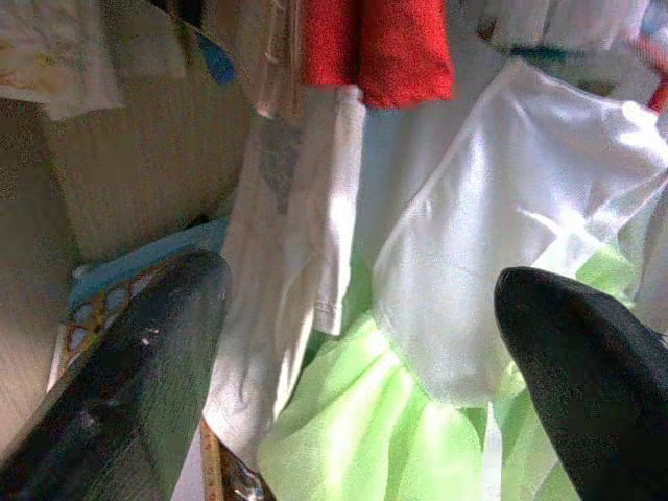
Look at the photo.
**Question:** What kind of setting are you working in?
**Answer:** I'm in a cluttered space with clothes and fabric hanging up, like a closet or wardrobe.

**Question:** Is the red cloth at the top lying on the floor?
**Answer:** No, it's hanging.

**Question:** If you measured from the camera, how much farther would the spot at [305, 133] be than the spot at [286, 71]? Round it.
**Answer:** 13cm.

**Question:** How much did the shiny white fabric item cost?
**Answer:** I can't tell its cost from the photo.

